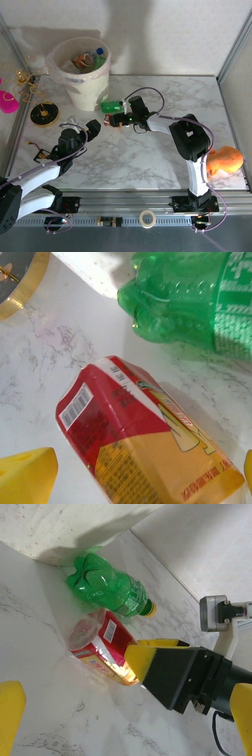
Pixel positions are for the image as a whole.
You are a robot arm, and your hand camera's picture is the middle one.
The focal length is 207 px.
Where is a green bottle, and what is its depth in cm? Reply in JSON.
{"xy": [234, 304], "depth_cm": 9.1}
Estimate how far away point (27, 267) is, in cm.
29.8
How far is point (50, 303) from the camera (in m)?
0.28
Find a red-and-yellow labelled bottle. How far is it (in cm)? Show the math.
Location: (133, 446)
Endpoints: (103, 491), (187, 414)
Apparent size = √((187 − 103)² + (491 − 414)²) = 114 px
Actual size ≈ 5.0 cm
Distance = focal length × actual size / apparent size = 207 × 5.0 / 114 = 9.1 cm
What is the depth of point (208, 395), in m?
0.14
